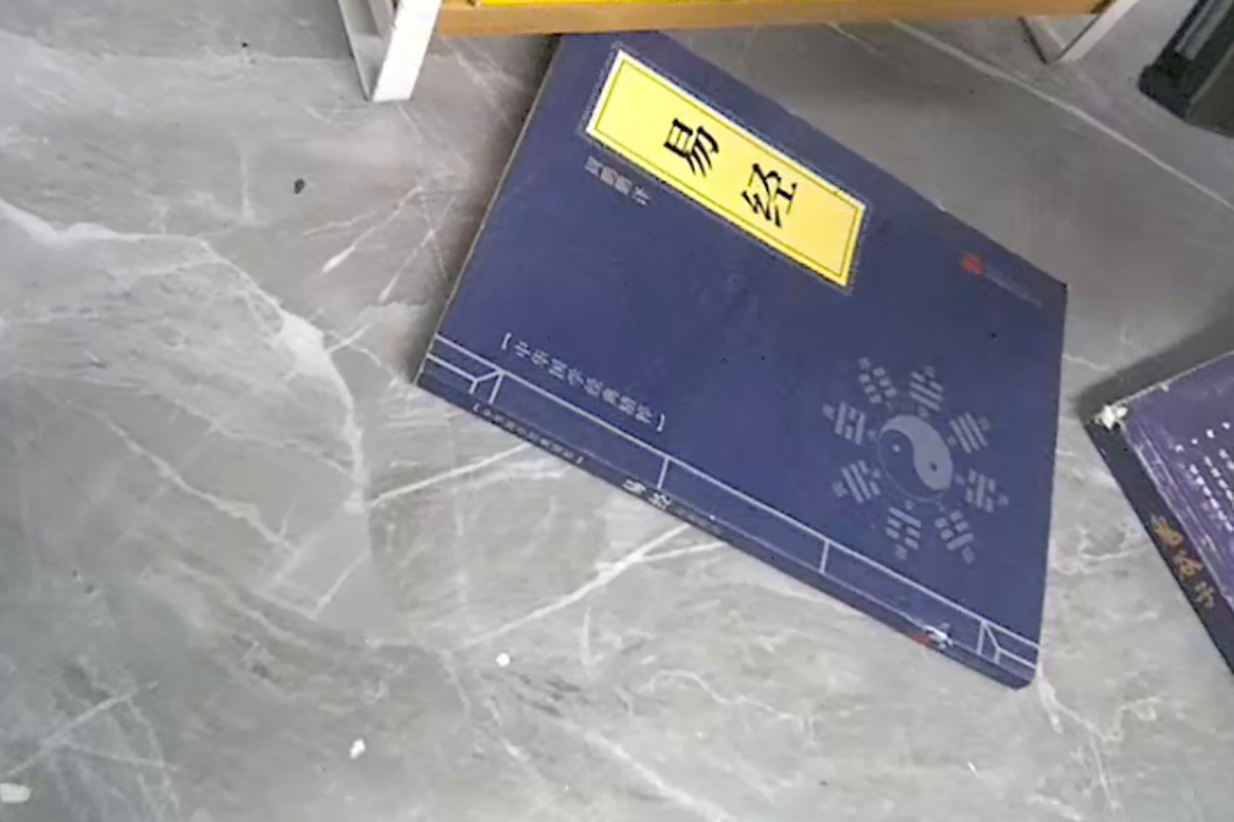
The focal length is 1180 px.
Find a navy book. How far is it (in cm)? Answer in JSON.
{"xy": [719, 315], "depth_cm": 34.2}
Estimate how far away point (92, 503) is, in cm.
26.9
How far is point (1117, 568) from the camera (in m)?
0.362
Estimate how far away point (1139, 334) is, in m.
0.416
